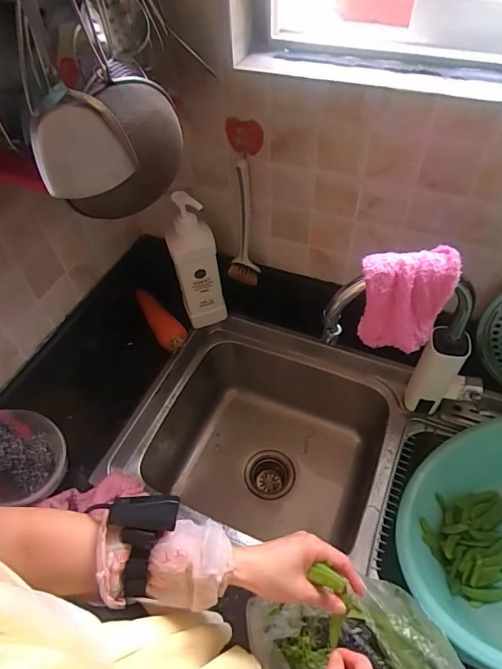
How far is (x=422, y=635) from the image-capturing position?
0.49 meters

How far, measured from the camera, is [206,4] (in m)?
0.59

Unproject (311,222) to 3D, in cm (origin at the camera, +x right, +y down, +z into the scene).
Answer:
(10.2, -19.0, 73.4)

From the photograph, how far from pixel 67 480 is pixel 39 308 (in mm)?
288

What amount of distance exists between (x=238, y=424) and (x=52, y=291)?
1.637 ft

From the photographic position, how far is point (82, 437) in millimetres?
761

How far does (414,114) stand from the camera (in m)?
0.56

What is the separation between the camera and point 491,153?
21.62 inches

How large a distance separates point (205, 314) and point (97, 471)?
1.139ft

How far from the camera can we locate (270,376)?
1127 mm

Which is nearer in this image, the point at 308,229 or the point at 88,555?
the point at 88,555

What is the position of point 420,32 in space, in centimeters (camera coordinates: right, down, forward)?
(22.9, -40.8, 58.5)

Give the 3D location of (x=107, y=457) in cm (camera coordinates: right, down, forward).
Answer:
(-24.5, 20.9, 73.8)

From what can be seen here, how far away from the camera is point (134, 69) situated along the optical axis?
0.49 m

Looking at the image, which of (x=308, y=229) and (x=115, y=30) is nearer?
(x=115, y=30)

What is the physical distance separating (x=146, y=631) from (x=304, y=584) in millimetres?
166

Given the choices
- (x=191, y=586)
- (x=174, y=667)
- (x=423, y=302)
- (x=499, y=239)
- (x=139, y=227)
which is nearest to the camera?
(x=174, y=667)

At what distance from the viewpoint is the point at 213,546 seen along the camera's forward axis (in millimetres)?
462

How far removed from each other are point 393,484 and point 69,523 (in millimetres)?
519

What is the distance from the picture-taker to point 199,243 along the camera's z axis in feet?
2.47

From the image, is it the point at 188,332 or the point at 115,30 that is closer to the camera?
the point at 115,30

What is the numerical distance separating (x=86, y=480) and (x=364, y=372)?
21.26 inches

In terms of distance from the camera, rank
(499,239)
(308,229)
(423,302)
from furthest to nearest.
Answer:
(308,229) > (499,239) > (423,302)
